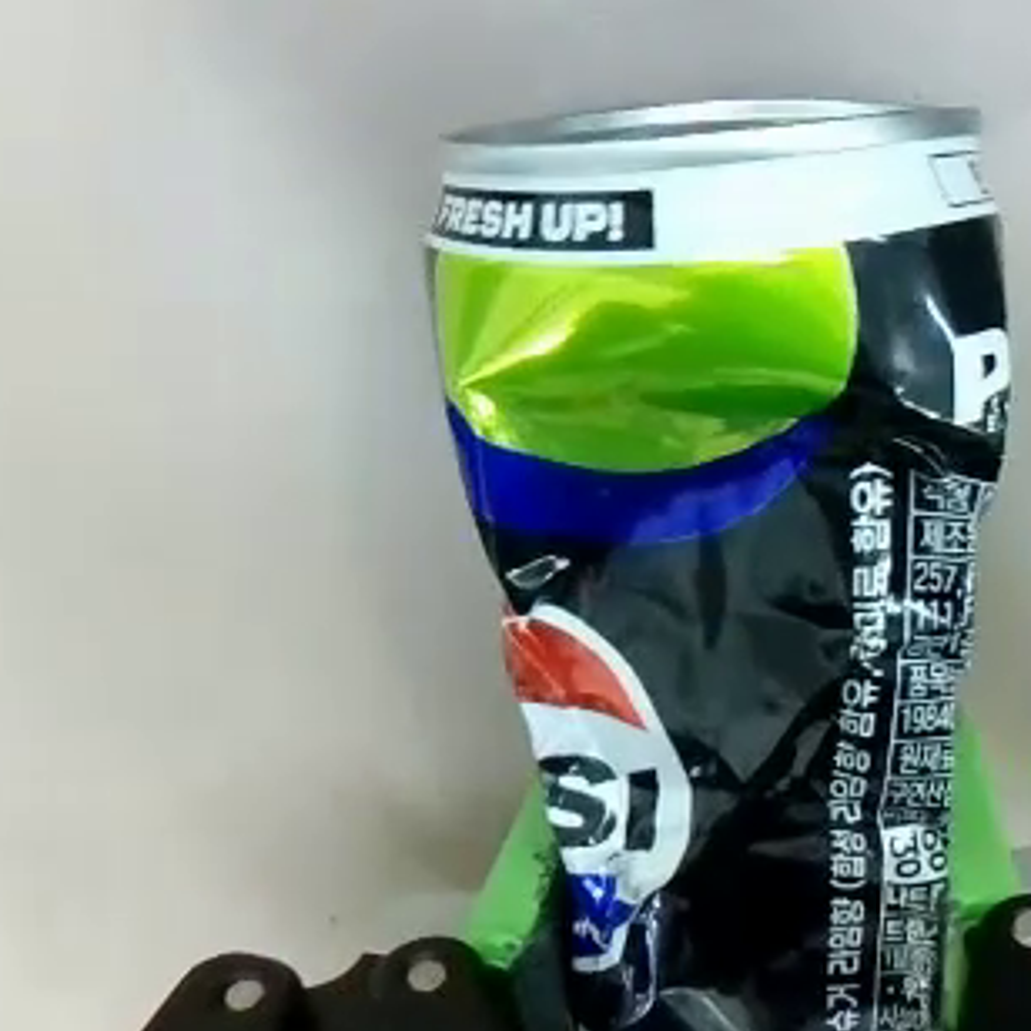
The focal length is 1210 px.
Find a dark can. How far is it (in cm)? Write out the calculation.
Position in the image: (728, 664)
Endpoints: (511, 670), (972, 638)
Apparent span = sqrt((972 - 511)**2 + (670 - 638)**2) = 462 px
True span ~ 4.0 cm
Distance from the camera = focal length * true span / apparent span = 1210 * 4.0 / 462 = 10.5 cm
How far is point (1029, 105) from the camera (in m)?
0.138
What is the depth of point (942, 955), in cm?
10.8
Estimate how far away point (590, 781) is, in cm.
10.7
